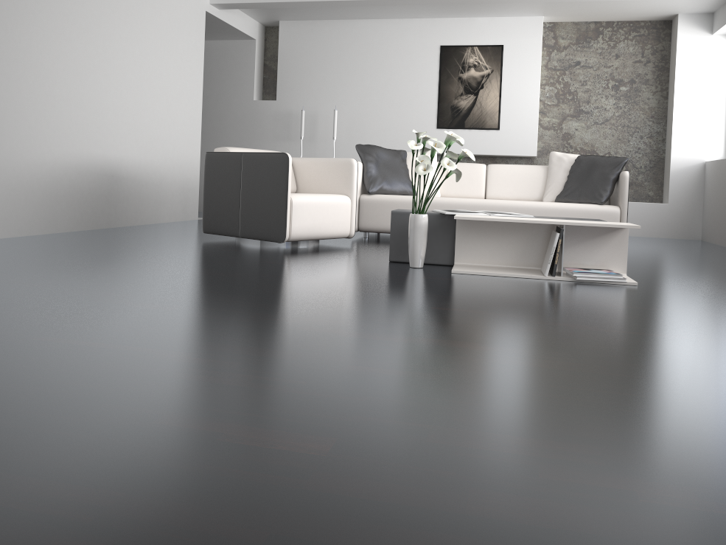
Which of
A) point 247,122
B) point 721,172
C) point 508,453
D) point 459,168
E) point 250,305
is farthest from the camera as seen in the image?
point 247,122

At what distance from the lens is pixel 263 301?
2562 mm

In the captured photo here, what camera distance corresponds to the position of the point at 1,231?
14.3 feet

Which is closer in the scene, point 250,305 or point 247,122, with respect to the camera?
point 250,305

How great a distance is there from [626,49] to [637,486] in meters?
7.40

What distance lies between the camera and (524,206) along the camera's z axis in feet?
17.3

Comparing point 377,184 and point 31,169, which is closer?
point 31,169

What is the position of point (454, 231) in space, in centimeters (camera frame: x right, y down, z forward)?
(55, -25, 390)

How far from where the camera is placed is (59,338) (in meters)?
1.88

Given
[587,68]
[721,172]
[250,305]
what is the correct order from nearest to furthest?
[250,305]
[721,172]
[587,68]

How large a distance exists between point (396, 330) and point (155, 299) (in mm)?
975

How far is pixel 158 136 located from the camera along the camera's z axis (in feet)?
20.0

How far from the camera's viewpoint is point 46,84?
15.0 feet

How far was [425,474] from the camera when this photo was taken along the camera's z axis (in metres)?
1.12

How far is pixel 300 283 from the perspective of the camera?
3031mm

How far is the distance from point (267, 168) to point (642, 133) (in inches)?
199

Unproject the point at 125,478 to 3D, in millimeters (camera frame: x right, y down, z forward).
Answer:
(-372, 320, 1059)

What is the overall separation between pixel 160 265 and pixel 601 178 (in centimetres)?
363

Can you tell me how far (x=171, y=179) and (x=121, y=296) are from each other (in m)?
4.12

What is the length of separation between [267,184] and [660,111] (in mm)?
5219

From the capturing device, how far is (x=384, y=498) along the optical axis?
1.03m

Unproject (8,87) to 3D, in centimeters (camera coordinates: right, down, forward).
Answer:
(-238, -124, 424)
